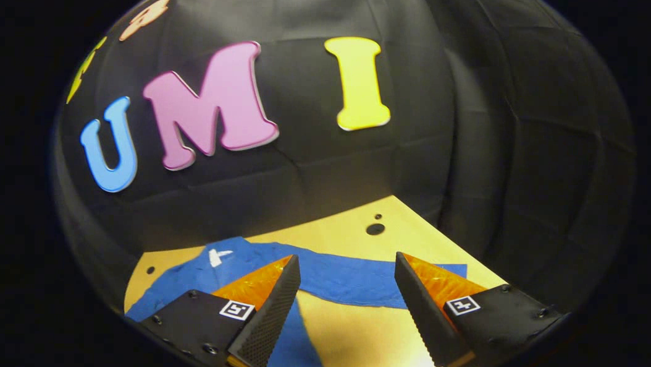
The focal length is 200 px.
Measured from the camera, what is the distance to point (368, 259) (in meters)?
0.42

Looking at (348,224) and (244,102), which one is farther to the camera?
(348,224)

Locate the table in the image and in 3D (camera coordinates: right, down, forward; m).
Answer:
(348,235), at (0.060, 0.164, 0.529)

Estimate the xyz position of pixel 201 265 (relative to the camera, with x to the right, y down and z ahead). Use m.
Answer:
(-0.383, 0.286, 0.466)

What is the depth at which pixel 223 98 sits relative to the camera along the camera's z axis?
0.40 metres

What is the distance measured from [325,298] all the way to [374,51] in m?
0.70

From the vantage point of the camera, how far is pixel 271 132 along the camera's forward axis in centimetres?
47.4

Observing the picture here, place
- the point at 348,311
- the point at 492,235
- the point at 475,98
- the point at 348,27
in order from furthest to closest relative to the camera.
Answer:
1. the point at 492,235
2. the point at 475,98
3. the point at 348,27
4. the point at 348,311

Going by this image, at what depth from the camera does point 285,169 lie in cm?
53.9

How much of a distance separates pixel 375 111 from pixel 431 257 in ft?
1.48

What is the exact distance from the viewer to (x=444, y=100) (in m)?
0.54

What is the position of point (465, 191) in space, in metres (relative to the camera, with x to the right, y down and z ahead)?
(0.530, 0.042, 0.616)

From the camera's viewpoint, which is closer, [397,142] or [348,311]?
[348,311]

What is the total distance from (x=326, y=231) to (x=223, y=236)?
367 mm

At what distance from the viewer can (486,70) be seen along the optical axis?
384 mm

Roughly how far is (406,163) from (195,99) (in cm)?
67.4

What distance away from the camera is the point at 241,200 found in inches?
21.84

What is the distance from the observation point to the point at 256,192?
0.55 m
